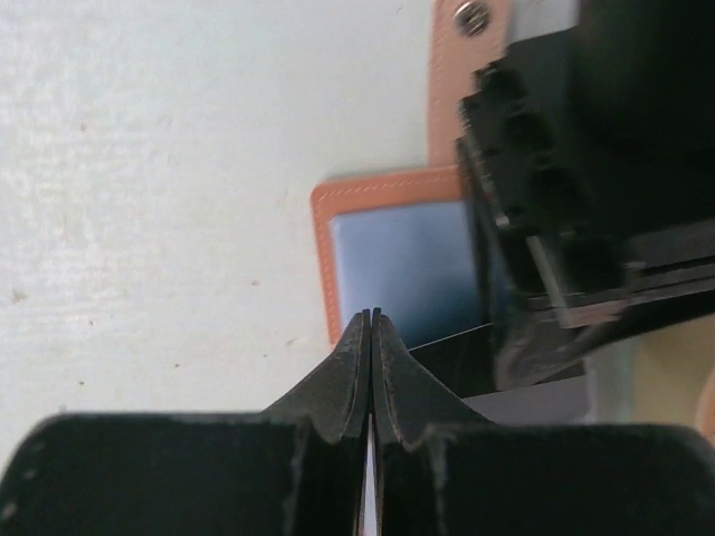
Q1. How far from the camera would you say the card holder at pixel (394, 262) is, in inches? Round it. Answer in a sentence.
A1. In this image, the depth of the card holder at pixel (394, 262) is roughly 6 in.

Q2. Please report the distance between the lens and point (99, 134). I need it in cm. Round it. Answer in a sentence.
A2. The estimated depth of point (99, 134) from the camera is 15 cm.

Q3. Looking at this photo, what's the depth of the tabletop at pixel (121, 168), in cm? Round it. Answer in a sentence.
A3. The tabletop at pixel (121, 168) lies at roughly 15 cm from the camera.

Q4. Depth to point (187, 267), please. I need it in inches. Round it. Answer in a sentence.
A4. Along the camera's viewing axis, point (187, 267) is 6 in out.

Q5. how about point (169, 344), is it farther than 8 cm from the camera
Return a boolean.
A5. true

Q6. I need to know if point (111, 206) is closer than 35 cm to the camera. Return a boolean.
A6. true

